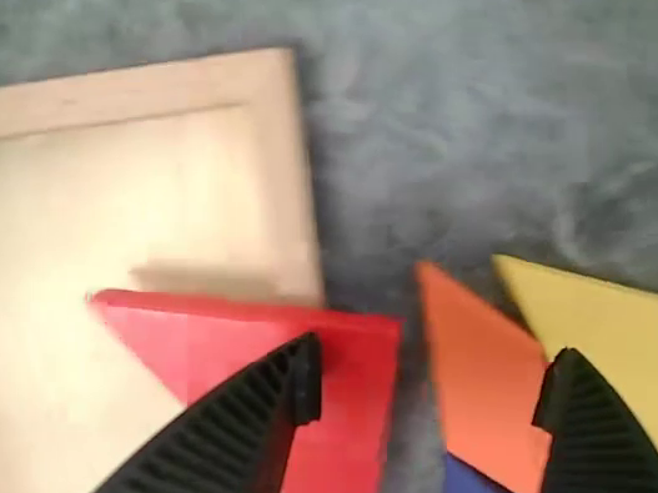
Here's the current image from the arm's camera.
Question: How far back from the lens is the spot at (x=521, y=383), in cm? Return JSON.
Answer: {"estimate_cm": 13.6}

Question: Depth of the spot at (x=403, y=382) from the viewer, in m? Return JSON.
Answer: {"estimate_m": 0.148}

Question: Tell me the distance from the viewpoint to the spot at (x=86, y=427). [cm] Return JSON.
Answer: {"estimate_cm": 15.2}

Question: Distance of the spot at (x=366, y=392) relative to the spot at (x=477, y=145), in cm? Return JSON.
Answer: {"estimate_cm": 6.4}

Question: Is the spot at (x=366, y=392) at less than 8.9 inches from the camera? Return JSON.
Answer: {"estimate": true}

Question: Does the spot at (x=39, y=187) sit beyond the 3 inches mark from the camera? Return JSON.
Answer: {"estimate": true}

